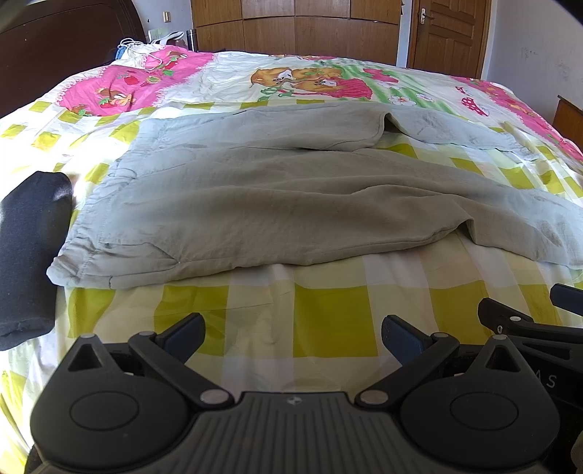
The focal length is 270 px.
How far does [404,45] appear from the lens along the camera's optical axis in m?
1.989

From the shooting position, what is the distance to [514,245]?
8.78 inches

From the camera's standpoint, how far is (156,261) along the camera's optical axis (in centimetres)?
21.2

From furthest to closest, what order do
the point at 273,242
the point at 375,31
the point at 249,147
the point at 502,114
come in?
1. the point at 375,31
2. the point at 502,114
3. the point at 249,147
4. the point at 273,242

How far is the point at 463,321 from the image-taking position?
175 mm

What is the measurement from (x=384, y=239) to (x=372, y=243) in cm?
1.1

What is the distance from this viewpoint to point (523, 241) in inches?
8.86

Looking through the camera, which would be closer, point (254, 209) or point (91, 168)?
point (254, 209)

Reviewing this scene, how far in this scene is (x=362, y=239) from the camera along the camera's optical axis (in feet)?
0.720

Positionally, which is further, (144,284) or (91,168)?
(91,168)

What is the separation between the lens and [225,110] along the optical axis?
0.465 metres

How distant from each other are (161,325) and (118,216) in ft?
0.456

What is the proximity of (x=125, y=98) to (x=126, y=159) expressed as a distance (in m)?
0.421

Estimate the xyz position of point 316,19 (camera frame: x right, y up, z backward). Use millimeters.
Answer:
(184, 1831, -1548)

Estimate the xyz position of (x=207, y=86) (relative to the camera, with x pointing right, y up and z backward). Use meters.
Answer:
(-0.236, 0.459, -0.629)

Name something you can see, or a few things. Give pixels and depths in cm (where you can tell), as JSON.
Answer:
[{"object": "yellow-checked sheet", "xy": [328, 317], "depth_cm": 18.2}, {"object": "dark folded garment", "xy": [29, 248]}]

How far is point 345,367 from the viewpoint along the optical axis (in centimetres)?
16.0

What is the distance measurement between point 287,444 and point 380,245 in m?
0.188
